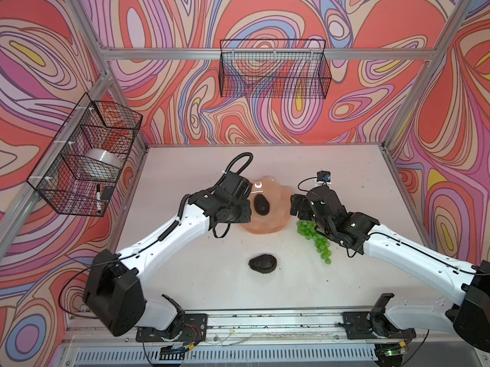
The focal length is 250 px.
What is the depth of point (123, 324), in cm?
43.0
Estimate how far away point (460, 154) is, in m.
0.828
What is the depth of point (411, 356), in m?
0.699
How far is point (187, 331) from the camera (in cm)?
73.4
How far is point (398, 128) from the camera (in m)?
1.195
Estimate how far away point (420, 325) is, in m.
0.560
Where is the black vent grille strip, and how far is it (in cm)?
(342, 353), 71.6 cm
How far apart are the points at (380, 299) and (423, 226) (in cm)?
47.7
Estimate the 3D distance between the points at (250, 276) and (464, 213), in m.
0.717
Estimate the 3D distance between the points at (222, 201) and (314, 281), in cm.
47.7
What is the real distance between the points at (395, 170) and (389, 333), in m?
0.757
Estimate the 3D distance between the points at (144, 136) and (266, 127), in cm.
58.9
